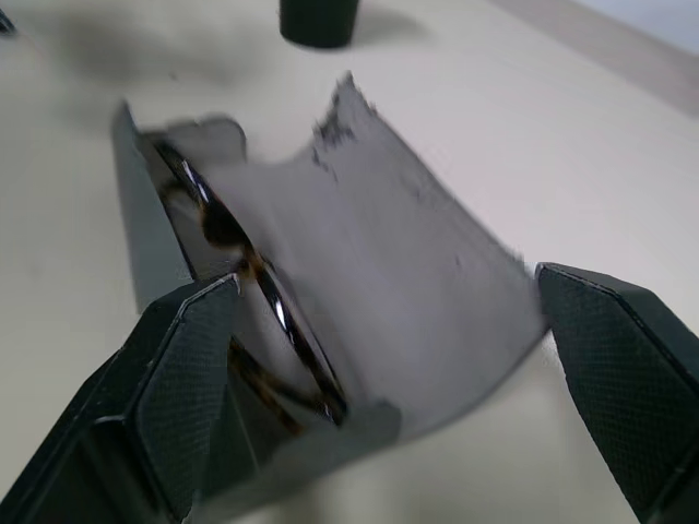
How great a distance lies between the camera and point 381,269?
0.16 metres

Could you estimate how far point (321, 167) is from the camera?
206mm

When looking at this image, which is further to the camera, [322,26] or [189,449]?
[322,26]

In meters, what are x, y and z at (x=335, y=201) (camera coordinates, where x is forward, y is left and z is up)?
(0.191, 0.004, 0.027)

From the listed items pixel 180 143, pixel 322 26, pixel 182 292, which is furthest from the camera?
pixel 322 26

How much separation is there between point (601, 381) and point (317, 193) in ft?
0.47

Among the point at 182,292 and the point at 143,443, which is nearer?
the point at 143,443

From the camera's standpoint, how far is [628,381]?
6.9 cm

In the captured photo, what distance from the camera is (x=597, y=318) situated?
0.08 meters

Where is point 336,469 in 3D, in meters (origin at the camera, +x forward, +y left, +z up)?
(0.113, 0.002, -0.055)

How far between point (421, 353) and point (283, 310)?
0.154 feet

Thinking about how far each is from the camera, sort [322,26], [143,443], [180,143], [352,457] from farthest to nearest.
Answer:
[322,26] > [180,143] > [352,457] > [143,443]

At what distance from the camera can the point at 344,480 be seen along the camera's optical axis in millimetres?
110

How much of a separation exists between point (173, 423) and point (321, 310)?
0.278 ft

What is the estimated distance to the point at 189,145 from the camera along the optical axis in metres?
0.19

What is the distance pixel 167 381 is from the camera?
0.209ft

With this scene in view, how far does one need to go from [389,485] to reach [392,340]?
46 mm

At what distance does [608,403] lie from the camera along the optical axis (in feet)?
0.24

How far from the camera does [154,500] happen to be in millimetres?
63

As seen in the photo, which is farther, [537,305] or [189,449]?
[537,305]

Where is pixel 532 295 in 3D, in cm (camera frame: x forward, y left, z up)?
(13.5, -5.9, -1.1)

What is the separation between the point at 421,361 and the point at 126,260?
4.10 inches

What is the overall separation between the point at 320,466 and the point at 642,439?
0.246 feet
